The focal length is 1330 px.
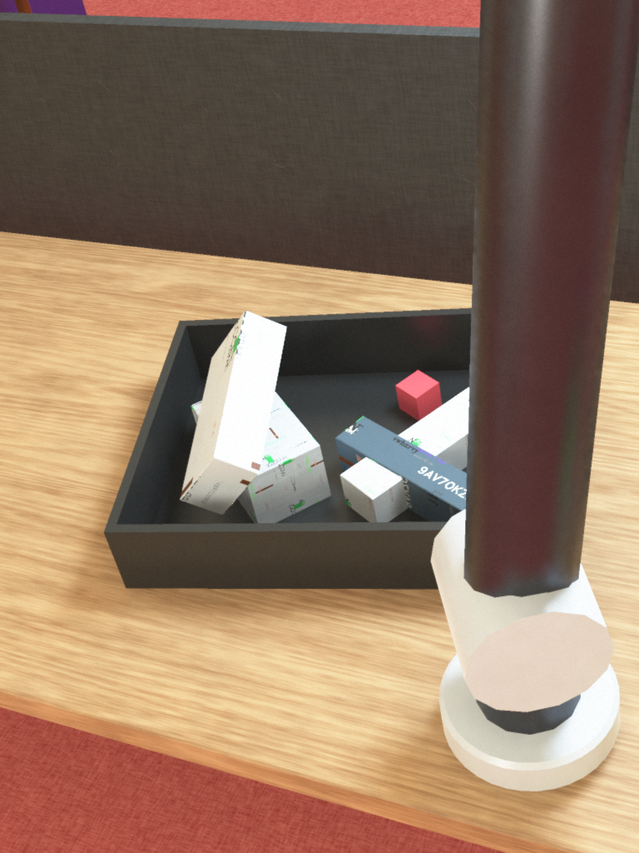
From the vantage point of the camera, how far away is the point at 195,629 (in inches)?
45.84

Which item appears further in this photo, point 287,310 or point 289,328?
point 287,310

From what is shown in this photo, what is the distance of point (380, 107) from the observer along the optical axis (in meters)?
1.46

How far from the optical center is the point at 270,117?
1531 millimetres

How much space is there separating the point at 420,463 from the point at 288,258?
54.1 centimetres

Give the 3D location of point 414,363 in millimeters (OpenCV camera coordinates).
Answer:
(98, -65, 1363)

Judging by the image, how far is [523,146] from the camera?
67.2 cm

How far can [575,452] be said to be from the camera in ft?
2.66

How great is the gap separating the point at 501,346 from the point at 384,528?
379 millimetres

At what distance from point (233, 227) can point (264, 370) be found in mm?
501

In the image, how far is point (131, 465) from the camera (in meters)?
1.23

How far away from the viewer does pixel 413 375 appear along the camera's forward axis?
1.32 m

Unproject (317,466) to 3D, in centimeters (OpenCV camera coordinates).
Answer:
(-0.2, 3.6, 122.5)

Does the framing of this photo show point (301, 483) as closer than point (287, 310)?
Yes

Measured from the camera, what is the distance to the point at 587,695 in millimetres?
1004

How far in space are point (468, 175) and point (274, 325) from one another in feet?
1.18

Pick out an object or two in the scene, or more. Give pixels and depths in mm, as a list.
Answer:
- cube [418, 395]: 1295 mm

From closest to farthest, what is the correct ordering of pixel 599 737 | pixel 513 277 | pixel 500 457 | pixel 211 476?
1. pixel 513 277
2. pixel 500 457
3. pixel 599 737
4. pixel 211 476
